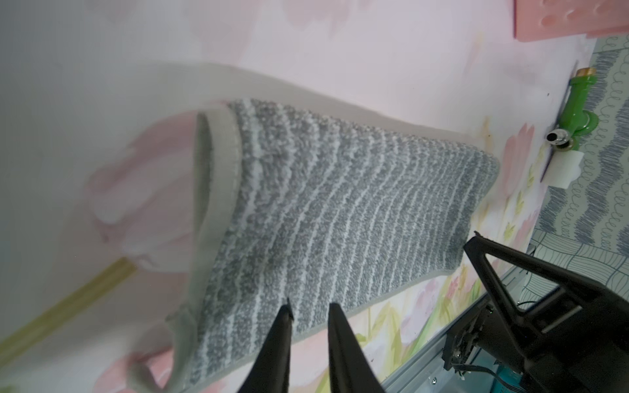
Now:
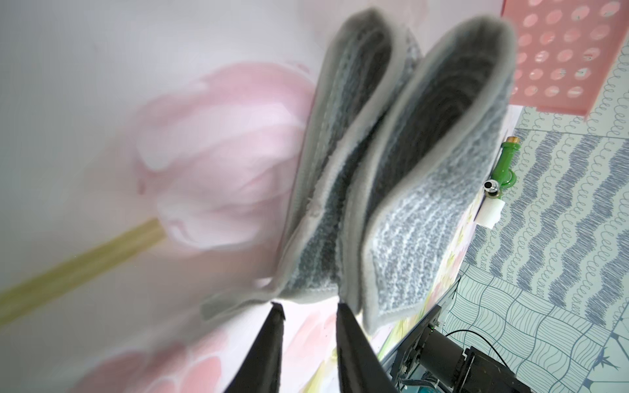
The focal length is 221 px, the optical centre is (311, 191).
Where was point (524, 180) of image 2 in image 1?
[616, 118]
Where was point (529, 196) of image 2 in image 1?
[626, 137]
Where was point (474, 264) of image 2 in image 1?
[552, 232]
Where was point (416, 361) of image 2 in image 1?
[474, 345]
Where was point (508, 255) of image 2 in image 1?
[601, 217]
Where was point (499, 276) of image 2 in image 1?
[590, 243]
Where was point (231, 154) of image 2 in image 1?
[175, 194]
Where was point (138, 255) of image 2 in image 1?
[119, 285]
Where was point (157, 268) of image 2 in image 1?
[138, 292]
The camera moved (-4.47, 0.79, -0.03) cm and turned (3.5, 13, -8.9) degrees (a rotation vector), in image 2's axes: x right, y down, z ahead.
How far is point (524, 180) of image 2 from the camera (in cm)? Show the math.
Same point in image 1: (616, 118)
Lens distortion: small
Corrected for the turn = (616, 118) rotated by (-3.5, -13, 8.9) degrees = (506, 180)
Parallax in x = 506 - 524 = -18 px
Pixels from centre = 506 - 311 = 195 px
Depth = (focal length * move right - pixels from centre * move ahead) / parallax = (221 * (-4.47) - 195 * (-0.03)) / (-18) = (-987.87 - (-5.85)) / (-18) = -982.02 / (-18) = 54.6 cm
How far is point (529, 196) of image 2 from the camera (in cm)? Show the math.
Same point in image 1: (626, 137)
Lens distortion: small
Corrected for the turn = (626, 137) rotated by (-3.5, -13, 8.9) degrees = (511, 196)
Parallax in x = 511 - 529 = -18 px
Pixels from centre = 511 - 311 = 200 px
Depth = (focal length * move right - pixels from centre * move ahead) / parallax = (221 * (-4.47) - 200 * (-0.03)) / (-18) = (-987.87 - (-6)) / (-18) = -981.87 / (-18) = 54.5 cm
